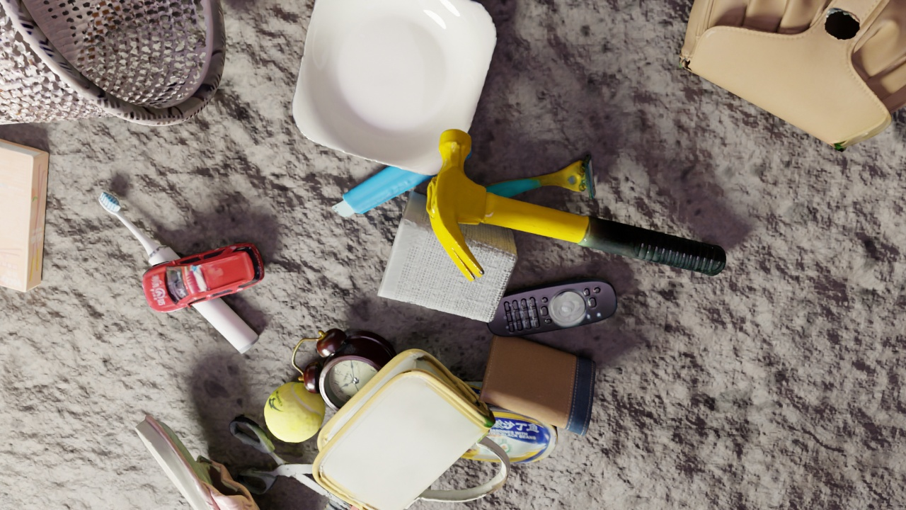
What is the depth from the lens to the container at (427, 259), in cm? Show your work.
Edge pixels: (392, 243), (508, 281)
Real size across the line of sight ≈ 11.9 cm
Apparent size = sqrt((508 - 392)^2 + (281 - 243)^2) = 122 px
Focal length ≈ 650 px
Distance = focal length * real size / apparent size = 650 * 11.9 / 122 = 63.4 cm
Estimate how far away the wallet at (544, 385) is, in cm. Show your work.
Edge pixels: (485, 368), (592, 401)
Real size across the line of sight ≈ 11.6 cm
Apparent size = sqrt((592 - 485)^2 + (401 - 368)^2) = 112 px
Distance = focal length * real size / apparent size = 650 * 11.6 / 112 = 67.3 cm
